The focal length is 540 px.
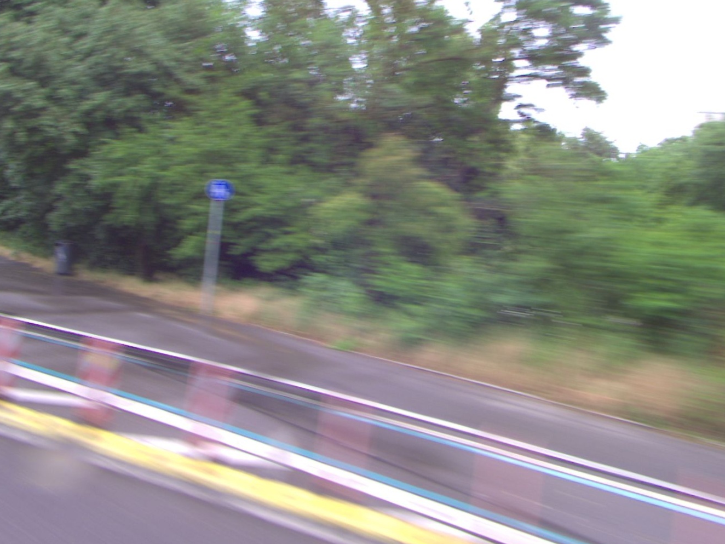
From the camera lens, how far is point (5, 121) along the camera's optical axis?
12798 millimetres

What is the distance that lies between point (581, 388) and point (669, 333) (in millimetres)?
1580

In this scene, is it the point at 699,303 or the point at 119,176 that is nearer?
the point at 699,303

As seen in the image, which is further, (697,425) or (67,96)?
(67,96)

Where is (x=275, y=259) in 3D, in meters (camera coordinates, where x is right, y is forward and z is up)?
(-1.89, 11.90, 0.26)

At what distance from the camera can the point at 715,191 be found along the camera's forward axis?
21598mm

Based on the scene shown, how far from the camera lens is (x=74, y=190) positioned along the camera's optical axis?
1390 centimetres

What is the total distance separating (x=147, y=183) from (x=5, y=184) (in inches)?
401

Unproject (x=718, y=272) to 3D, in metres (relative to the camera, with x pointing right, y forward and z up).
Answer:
(5.19, 7.69, -0.01)

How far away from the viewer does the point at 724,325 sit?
23.1 feet

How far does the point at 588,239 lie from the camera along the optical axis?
7171 mm

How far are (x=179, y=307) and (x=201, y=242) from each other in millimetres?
1502

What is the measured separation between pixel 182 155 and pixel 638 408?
995cm

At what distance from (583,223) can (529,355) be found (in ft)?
6.63

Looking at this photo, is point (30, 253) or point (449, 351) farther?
point (30, 253)

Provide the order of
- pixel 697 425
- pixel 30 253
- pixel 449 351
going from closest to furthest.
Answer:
pixel 697 425, pixel 449 351, pixel 30 253

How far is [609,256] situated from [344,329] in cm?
461

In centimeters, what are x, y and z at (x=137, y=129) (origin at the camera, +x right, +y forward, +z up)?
(-588, 1446, 360)

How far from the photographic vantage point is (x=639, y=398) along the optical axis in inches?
257

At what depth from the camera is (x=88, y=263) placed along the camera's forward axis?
18.9 meters

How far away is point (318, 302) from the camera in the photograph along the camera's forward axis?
10.6 meters

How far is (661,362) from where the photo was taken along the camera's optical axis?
269 inches

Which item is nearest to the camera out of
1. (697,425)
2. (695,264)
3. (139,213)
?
(697,425)
